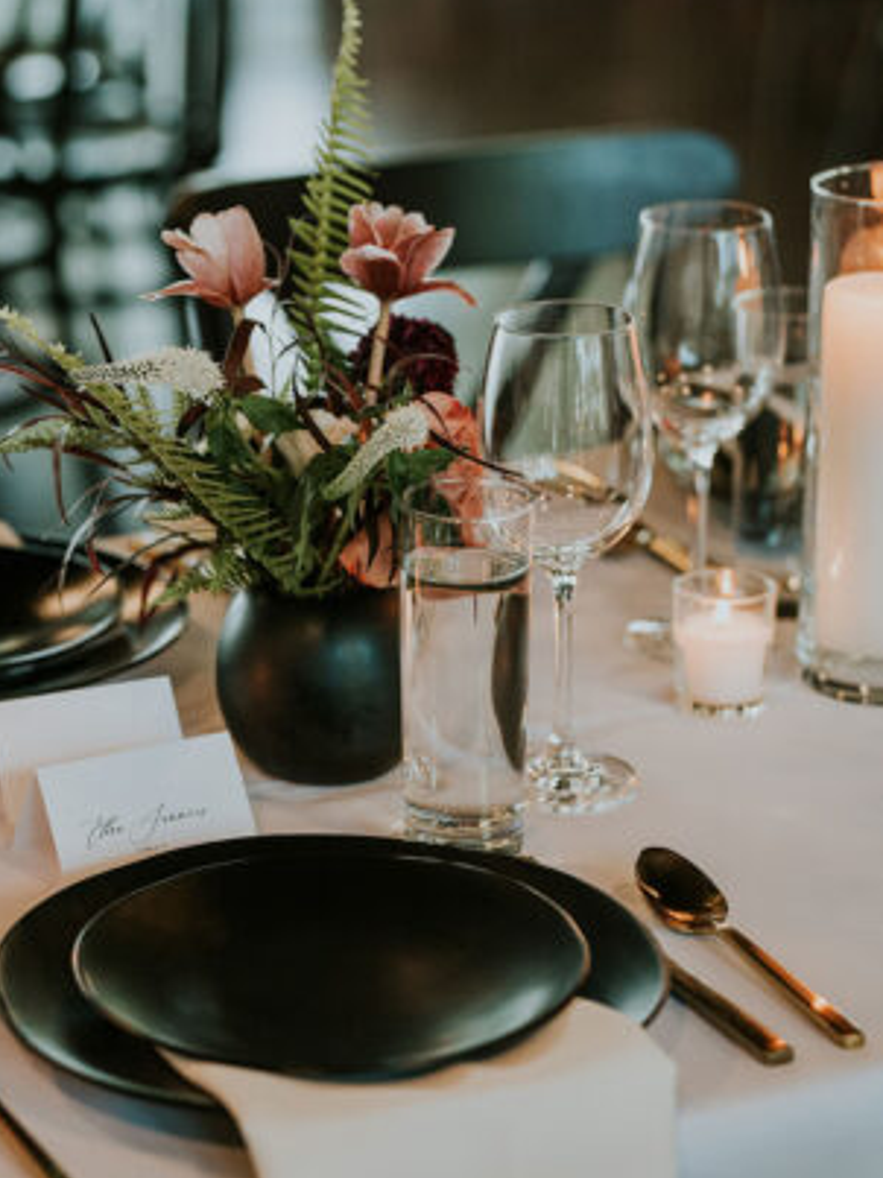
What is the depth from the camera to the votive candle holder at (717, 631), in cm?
140.5
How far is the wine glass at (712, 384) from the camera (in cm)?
153.4
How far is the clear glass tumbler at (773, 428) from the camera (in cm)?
166.4
